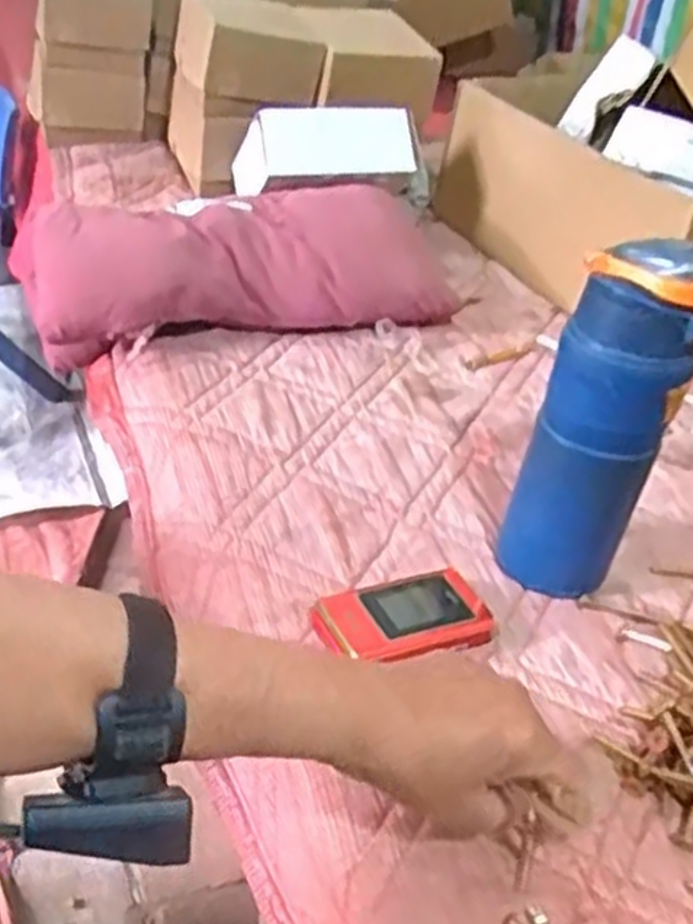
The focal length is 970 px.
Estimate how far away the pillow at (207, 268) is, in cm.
93.1
